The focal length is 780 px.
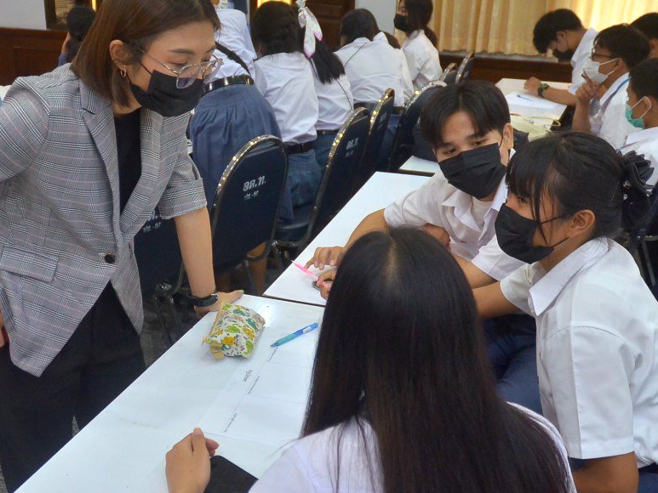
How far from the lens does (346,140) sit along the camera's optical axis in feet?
10.5

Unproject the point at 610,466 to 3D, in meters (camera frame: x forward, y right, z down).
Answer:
(1.26, 0.43, 0.34)

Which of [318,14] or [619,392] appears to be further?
[318,14]

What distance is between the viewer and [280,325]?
5.78 ft

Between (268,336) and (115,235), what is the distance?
0.44m

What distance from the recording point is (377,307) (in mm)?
849

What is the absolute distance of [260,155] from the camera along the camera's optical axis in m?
2.67

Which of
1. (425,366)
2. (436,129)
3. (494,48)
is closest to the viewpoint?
(425,366)

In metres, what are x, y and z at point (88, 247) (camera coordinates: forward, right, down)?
(1.43, -0.45, 0.00)

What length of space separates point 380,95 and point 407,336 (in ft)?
12.4

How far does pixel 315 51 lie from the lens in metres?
3.86

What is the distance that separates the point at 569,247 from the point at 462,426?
27.2 inches

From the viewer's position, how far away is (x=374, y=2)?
642cm

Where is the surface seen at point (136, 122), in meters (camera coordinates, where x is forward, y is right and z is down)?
(1.47, -0.37, -0.24)

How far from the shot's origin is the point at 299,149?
3.79 meters

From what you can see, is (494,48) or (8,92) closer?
(8,92)

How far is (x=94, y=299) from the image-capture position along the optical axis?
145 cm

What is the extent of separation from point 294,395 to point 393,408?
66cm

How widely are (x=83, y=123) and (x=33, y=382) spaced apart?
1.74ft

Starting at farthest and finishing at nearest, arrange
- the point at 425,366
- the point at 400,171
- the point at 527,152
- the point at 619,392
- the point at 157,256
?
the point at 400,171
the point at 157,256
the point at 527,152
the point at 619,392
the point at 425,366

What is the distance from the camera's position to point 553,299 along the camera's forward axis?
4.68 ft

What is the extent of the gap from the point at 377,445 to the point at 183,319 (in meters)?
2.60

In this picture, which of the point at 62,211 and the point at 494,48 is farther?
the point at 494,48
